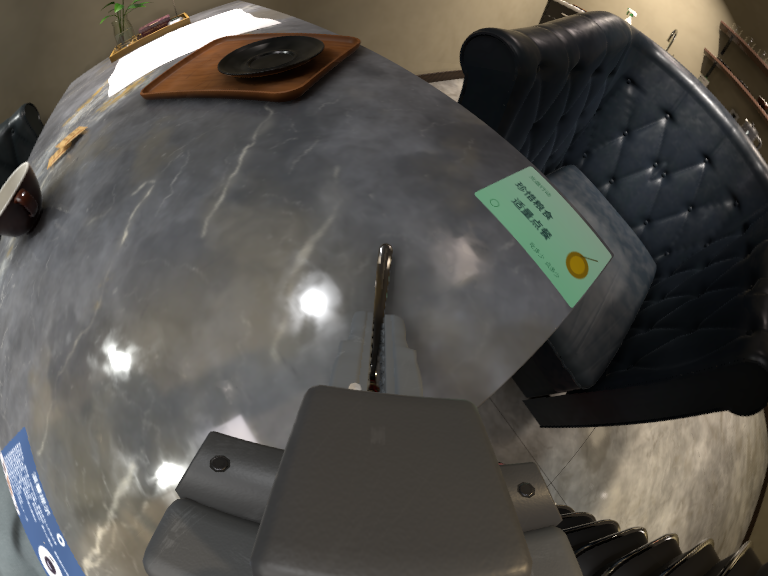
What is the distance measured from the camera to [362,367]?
11.0 centimetres

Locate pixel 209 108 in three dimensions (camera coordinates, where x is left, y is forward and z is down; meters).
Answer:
(0.218, 0.268, -0.224)

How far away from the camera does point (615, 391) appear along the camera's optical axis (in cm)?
45.4

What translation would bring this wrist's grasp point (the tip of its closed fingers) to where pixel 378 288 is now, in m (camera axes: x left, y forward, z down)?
(0.000, 0.013, -0.022)

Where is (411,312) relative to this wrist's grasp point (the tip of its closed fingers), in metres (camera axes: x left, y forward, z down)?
(-0.022, 0.022, -0.006)

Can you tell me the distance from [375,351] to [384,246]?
7.4 centimetres

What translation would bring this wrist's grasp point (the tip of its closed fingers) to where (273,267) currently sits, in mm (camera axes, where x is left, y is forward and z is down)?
(73, 25, -36)

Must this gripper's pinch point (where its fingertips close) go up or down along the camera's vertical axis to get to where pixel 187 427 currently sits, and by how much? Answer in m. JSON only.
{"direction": "down", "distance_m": 0.067}

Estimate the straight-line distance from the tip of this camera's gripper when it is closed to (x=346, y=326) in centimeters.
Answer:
2.4

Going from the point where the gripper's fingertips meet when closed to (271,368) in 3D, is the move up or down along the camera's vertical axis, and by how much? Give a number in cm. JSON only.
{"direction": "down", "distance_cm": 2.7}

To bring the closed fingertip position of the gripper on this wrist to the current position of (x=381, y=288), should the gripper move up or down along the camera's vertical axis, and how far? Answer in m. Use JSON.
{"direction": "up", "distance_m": 0.022}

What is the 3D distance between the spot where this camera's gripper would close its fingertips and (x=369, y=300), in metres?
0.027

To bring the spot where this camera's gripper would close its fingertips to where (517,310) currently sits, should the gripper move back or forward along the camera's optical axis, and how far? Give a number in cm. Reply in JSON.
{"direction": "forward", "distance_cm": 3.0}

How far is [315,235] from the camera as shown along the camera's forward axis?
0.205 meters

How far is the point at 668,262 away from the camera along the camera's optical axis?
0.623m

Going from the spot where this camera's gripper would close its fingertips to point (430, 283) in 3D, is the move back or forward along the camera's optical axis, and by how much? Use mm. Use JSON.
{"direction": "forward", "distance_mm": 31}

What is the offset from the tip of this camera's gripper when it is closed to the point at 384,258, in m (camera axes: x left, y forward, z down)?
(-0.004, 0.025, -0.042)

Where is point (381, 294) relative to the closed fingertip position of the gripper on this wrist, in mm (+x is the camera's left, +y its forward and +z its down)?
(-2, 10, -18)
